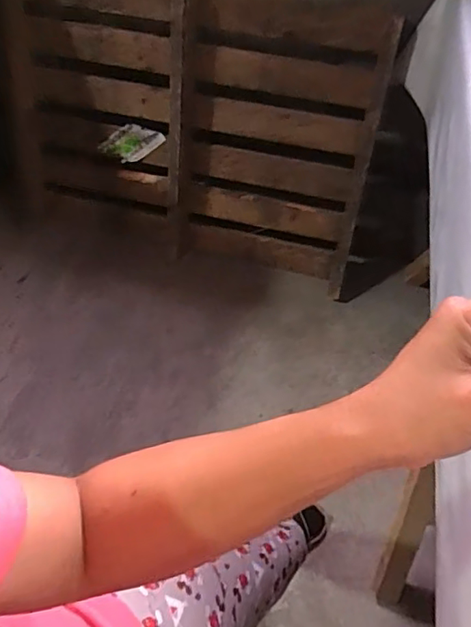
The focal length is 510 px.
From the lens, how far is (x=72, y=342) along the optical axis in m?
1.394

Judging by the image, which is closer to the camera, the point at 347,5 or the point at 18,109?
the point at 347,5

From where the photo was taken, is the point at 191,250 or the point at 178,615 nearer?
the point at 178,615

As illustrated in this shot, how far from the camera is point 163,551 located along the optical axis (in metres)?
0.310

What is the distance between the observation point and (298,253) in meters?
1.452

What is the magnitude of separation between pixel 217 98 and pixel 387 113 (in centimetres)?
42.1

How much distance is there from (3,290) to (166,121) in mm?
635

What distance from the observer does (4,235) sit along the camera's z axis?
1.454m

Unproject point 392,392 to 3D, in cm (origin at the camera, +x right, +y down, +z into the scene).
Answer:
(7.4, 3.6, 24.7)

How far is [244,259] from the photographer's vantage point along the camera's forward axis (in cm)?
146.9

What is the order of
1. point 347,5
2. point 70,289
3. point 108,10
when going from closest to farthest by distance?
point 347,5 < point 108,10 < point 70,289

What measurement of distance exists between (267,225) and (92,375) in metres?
0.616

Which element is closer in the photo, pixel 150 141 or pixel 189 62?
pixel 189 62

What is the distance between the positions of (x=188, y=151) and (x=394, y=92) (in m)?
0.544

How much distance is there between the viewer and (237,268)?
4.809 ft

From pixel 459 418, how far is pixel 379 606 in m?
0.987

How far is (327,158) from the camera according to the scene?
1253 millimetres

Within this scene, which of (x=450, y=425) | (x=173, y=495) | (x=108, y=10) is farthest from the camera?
(x=108, y=10)

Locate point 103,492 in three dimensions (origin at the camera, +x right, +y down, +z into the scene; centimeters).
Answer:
(-7.8, 10.3, 32.6)

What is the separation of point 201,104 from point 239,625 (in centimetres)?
109.3

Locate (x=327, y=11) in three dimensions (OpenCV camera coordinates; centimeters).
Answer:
(20.5, -67.6, 106.1)

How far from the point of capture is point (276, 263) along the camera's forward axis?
4.789 feet

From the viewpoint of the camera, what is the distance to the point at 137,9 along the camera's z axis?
1.127m
